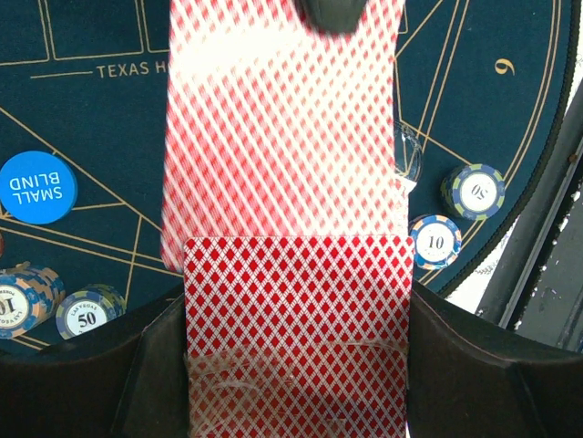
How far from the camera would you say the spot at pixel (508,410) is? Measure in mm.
59 millimetres.
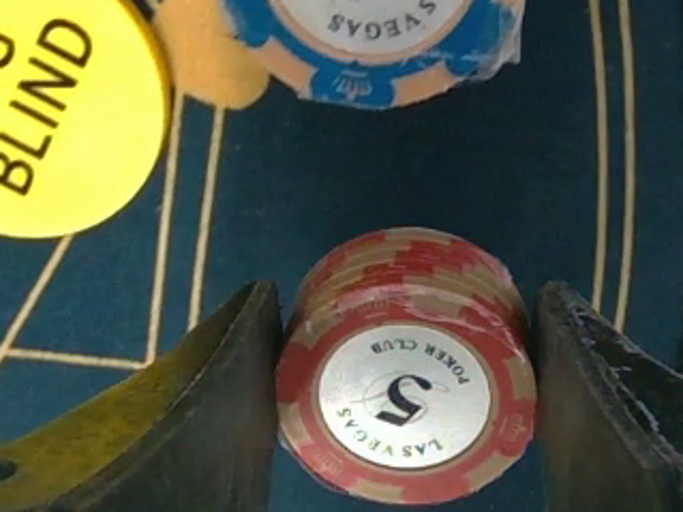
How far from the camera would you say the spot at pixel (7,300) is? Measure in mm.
177 millimetres.
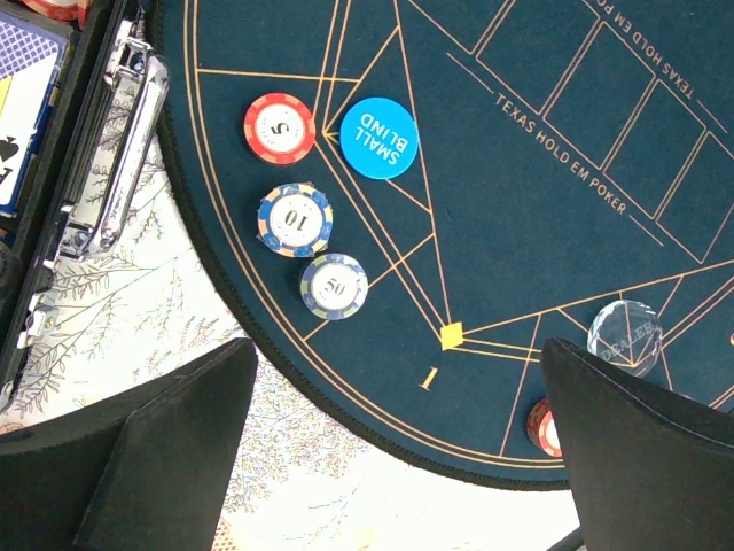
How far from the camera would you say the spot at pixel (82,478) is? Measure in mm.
71 millimetres.
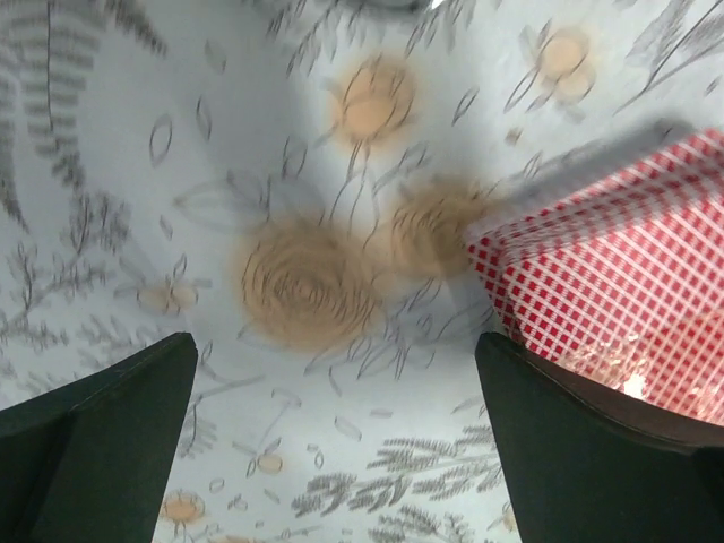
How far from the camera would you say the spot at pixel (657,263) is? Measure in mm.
121 millimetres.
